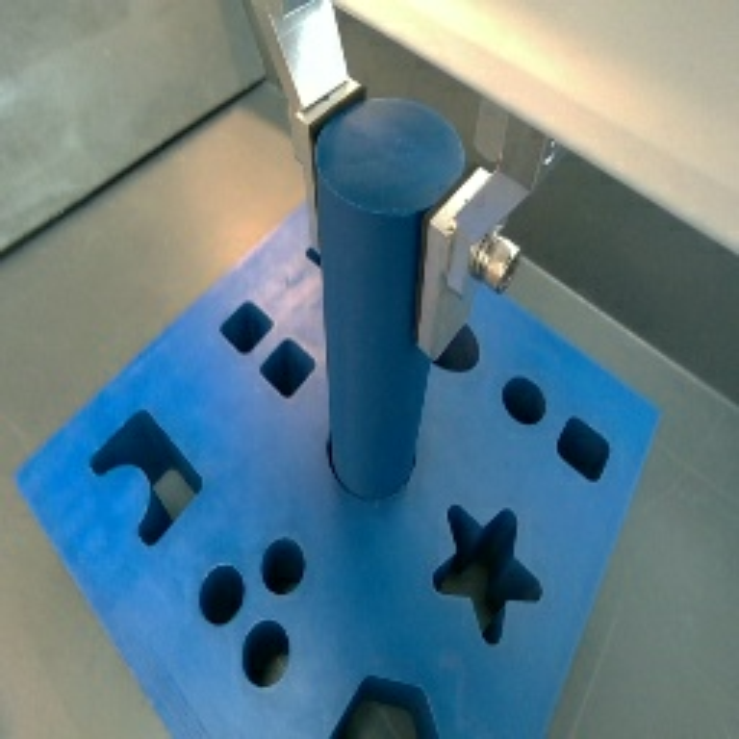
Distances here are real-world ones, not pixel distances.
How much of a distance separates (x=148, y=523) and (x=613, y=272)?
0.317 meters

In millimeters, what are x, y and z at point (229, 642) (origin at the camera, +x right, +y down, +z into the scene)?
(-53, 83, 180)

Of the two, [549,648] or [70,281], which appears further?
[70,281]

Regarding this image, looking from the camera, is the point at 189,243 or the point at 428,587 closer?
the point at 428,587

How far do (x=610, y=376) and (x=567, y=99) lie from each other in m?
0.204

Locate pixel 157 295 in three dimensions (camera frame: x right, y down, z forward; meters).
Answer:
(-0.149, -0.040, 0.328)

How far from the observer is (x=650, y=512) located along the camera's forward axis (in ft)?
0.870

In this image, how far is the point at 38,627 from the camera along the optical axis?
0.227m

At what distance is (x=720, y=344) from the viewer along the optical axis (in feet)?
0.959

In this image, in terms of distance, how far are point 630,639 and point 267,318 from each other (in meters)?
0.235

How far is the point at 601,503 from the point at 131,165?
409mm

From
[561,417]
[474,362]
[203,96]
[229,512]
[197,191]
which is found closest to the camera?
[229,512]

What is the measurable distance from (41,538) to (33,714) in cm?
6.7

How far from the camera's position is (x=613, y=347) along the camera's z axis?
319 mm

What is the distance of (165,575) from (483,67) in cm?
18.6

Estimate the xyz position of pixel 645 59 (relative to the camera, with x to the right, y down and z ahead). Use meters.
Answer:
(0.041, -0.034, 0.064)

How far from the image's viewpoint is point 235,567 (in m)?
0.194

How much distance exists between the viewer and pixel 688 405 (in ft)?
0.982

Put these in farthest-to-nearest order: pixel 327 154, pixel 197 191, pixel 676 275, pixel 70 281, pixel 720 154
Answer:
pixel 197 191 > pixel 70 281 > pixel 676 275 > pixel 327 154 > pixel 720 154

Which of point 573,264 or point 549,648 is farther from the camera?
point 573,264

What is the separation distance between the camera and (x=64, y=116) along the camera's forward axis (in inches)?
14.25

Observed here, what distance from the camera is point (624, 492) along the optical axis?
8.46 inches

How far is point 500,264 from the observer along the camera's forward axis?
111 mm
